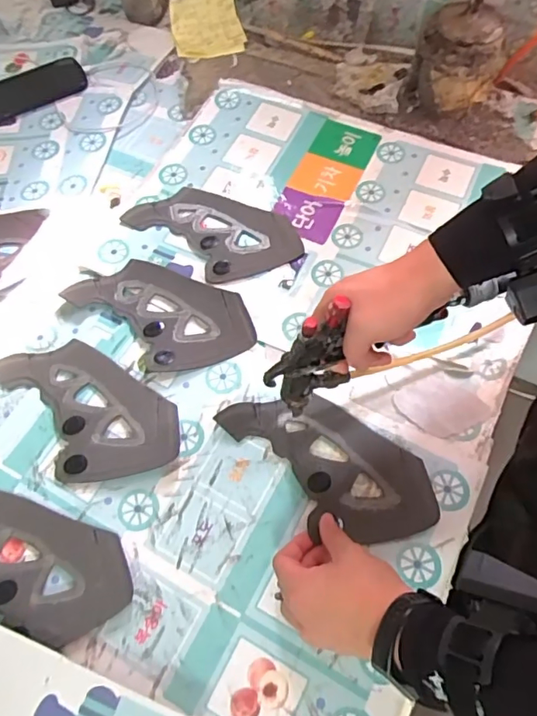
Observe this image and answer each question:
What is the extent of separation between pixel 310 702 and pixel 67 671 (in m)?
0.209

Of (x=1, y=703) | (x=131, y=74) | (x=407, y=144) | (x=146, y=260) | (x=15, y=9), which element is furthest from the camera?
(x=15, y=9)

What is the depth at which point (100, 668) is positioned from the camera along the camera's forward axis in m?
0.452

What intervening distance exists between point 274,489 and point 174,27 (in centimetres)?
80.2

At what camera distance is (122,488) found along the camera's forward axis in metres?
0.522

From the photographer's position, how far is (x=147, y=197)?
0.694 m

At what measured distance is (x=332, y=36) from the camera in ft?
2.717

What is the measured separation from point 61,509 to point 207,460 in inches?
6.02

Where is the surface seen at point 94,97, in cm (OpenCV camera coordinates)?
(-27.2, -40.7, 80.0)

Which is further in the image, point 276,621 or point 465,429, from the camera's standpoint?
point 465,429

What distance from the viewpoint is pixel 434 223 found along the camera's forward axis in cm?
66.2

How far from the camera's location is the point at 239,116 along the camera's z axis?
763mm

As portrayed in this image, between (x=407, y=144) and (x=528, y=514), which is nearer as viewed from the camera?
(x=528, y=514)

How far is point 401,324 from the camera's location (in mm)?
394

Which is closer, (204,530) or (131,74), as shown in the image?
(204,530)

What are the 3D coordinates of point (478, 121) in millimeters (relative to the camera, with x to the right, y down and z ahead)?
(303, -341, 738)

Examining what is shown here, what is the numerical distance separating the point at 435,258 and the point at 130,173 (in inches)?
20.22

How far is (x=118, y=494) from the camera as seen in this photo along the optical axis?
519 millimetres

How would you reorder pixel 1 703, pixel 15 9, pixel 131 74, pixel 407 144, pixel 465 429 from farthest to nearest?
pixel 15 9 > pixel 131 74 > pixel 407 144 > pixel 465 429 > pixel 1 703

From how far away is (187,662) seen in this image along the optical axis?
45.2 centimetres

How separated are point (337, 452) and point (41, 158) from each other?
599 millimetres

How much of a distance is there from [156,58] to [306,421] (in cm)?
67.1

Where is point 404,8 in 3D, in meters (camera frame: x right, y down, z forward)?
(0.205, -0.525, 0.769)
